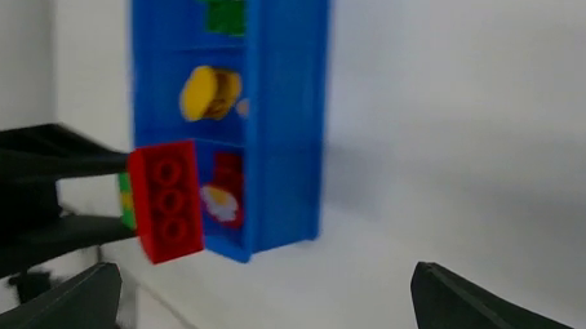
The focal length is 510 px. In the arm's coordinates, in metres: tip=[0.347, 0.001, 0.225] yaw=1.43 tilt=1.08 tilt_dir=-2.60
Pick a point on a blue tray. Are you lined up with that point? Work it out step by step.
Blue tray: pixel (280, 59)
Spot straight below the gripper: (568, 207)
Gap right in the image: about -0.190 m
Gap up in the image: about 0.105 m
Image right, in the arm's axes = (cos(yaw), sin(yaw)) = (cos(1.43), sin(1.43)) = (0.140, 0.990)
Image up, in the arm's axes = (-sin(yaw), cos(yaw)) = (-0.990, 0.140)
Move = gap right * image right + gap up * image up = -0.190 * (0.140, 0.990) + 0.105 * (-0.990, 0.140) = (-0.131, -0.173) m
New position = tip + move = (0.347, 0.001) + (-0.131, -0.173) = (0.216, -0.172) m
Length of the move = sqrt((-0.131)^2 + (-0.173)^2) = 0.217 m
Lined up (within 0.02 m)? 0.217 >= 0.02, so no
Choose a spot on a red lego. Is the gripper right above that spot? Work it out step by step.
Red lego: pixel (163, 169)
Spot straight below the gripper: (568, 207)
Gap right in the image: about -0.131 m
Gap up in the image: about 0.026 m
Image right, in the arm's axes = (cos(yaw), sin(yaw)) = (cos(1.43), sin(1.43)) = (0.140, 0.990)
Image up, in the arm's axes = (-sin(yaw), cos(yaw)) = (-0.990, 0.140)
Move = gap right * image right + gap up * image up = -0.131 * (0.140, 0.990) + 0.026 * (-0.990, 0.140) = (-0.044, -0.126) m
New position = tip + move = (0.347, 0.001) + (-0.044, -0.126) = (0.303, -0.125) m
Length of the move = sqrt((-0.044)^2 + (-0.126)^2) = 0.133 m
Lined up (within 0.02 m)? 0.133 >= 0.02, so no
